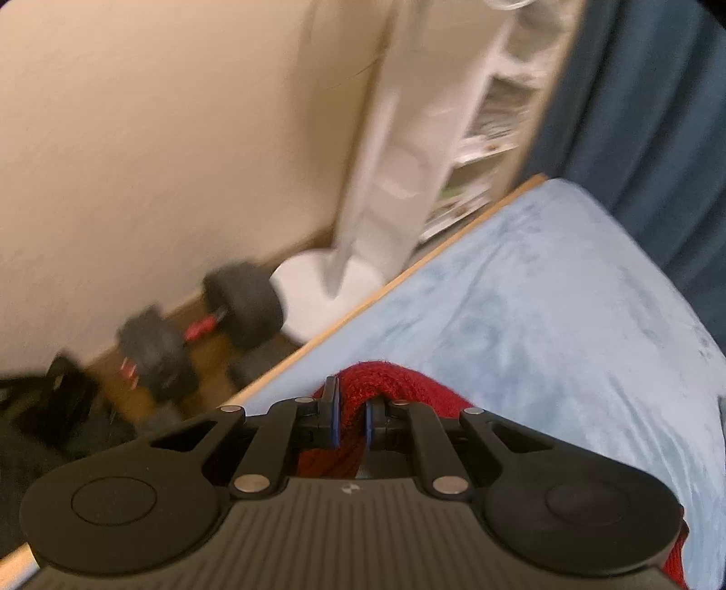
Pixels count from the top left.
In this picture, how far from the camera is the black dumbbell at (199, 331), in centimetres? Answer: around 65.2 cm
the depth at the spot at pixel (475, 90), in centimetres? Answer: around 54.1 cm
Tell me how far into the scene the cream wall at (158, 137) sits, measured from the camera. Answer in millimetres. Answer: around 426 mm
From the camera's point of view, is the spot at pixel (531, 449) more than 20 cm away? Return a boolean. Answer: false
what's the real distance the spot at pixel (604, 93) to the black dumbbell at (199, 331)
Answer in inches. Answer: around 48.6 in
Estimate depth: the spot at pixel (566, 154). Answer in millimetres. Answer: around 831 mm
